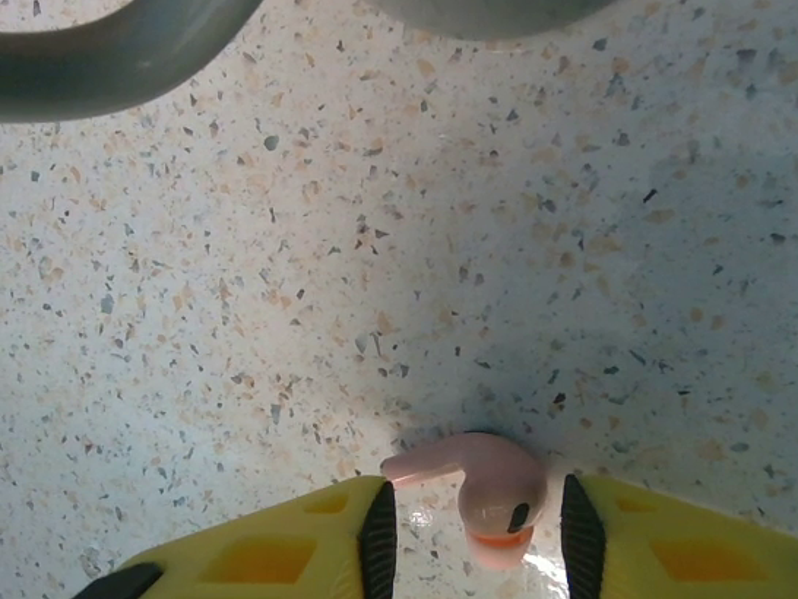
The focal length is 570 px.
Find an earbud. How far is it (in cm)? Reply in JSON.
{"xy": [502, 497], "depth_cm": 9.7}
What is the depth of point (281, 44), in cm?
11.4
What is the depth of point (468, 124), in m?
0.102
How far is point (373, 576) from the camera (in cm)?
7.8
